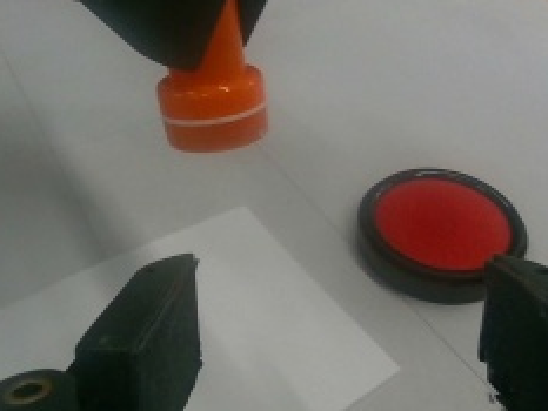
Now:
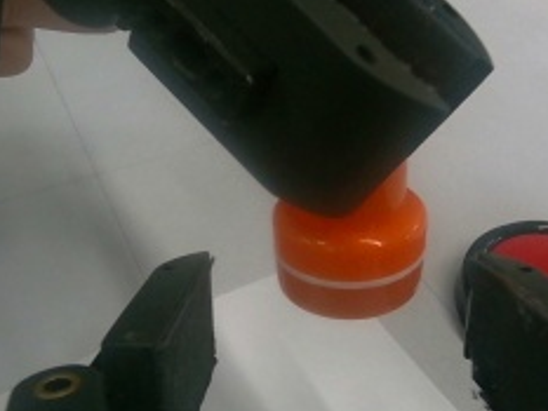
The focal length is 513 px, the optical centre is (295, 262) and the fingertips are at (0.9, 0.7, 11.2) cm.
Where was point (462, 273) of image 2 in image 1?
[358, 217]
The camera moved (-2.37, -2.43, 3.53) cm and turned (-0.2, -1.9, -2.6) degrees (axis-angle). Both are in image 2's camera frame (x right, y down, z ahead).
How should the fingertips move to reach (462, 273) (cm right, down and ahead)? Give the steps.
Match in image 1: (358, 217)
Lens distortion: small
Without the rotation = (358, 217) rotated by (0.2, 1.9, 2.6) degrees = (377, 218)
Parallax in x = 377 − 462 = -85 px
Pixels from centre = 377 − 295 = 82 px
Depth = (focal length × move right − pixels from centre × move ahead) ÷ parallax = (513 × (-2.37) − 82 × 3.53) ÷ (-85) = (-1215.81 − 289.46) ÷ (-85) = -1505.27 ÷ (-85) = 17.7 cm
Right of the camera = (x − centre x) × depth ÷ focal length = (462 − 295) × 17.7 ÷ 513 = 5.8 cm
Down from the camera = (y − centre y) × depth ÷ focal length = (273 − 262) × 17.7 ÷ 513 = 0.4 cm
From the fingertips = (right, down, depth) − fingertips = (5.8, 0.4, 17.7) − (0.9, 0.7, 11.2) = (4.9, -0.3, 6.5) cm
Between the fingers? no
